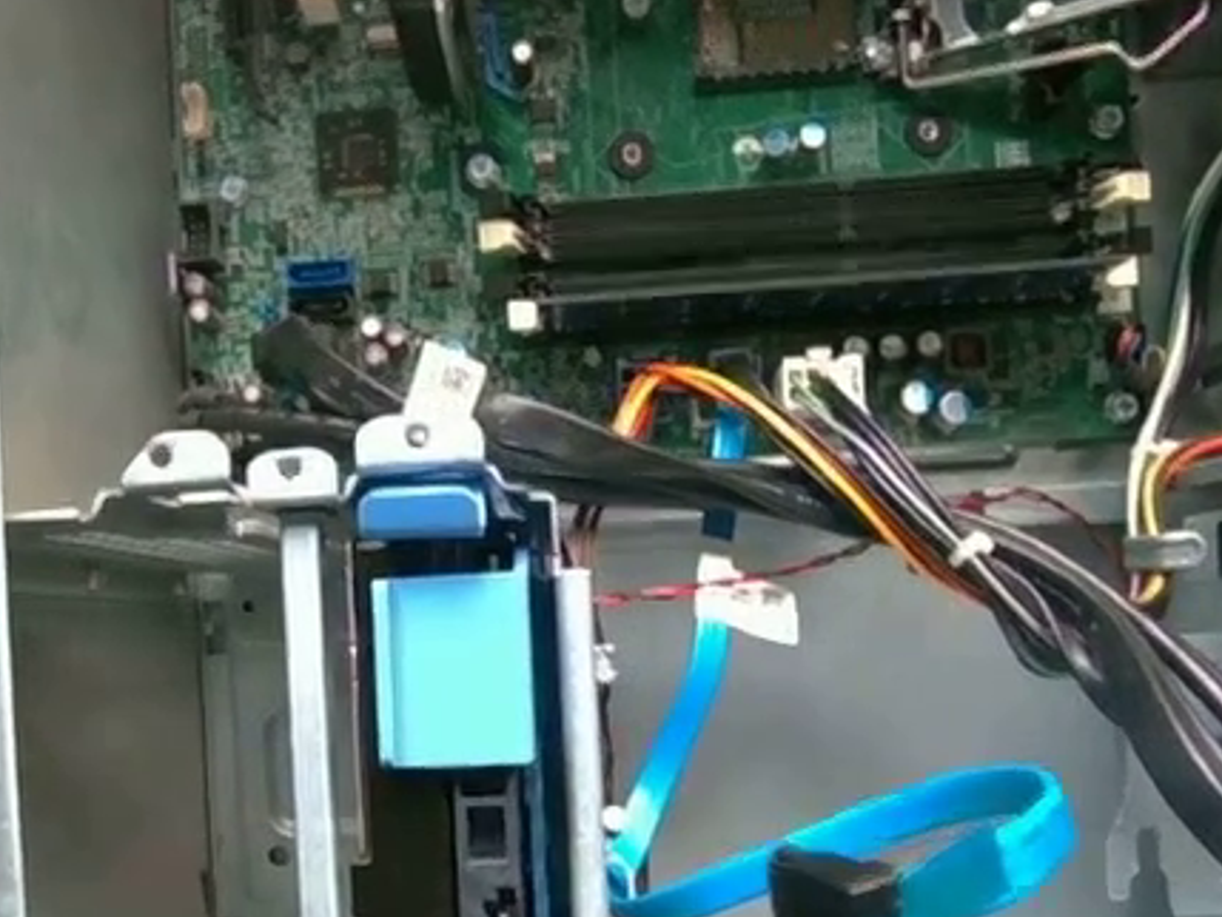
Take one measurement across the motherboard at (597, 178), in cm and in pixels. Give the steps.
True size ~ 23.8 cm
Edges: (180, 167), (1142, 193)
Size in the image = sqrt((1142 - 180)**2 + (193 - 167)**2) = 962 px
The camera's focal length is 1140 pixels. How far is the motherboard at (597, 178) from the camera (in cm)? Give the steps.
Depth = focal length * true size / size in the image = 1140 * 23.8 / 962 = 28.2 cm
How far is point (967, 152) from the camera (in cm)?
28.3
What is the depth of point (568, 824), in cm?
16.5
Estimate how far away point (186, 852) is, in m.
0.289
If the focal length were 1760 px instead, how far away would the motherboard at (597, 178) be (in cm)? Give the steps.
Depth = focal length * true size / size in the image = 1760 * 23.8 / 962 = 43.5 cm
